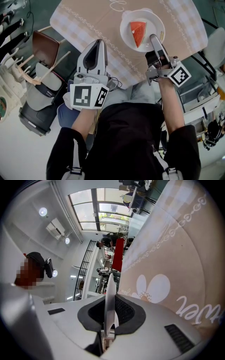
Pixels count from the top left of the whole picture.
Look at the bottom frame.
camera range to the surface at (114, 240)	171.6 cm
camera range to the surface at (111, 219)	317.9 cm
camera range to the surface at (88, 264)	481.8 cm
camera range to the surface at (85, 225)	371.1 cm
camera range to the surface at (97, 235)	441.1 cm
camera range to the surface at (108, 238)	163.7 cm
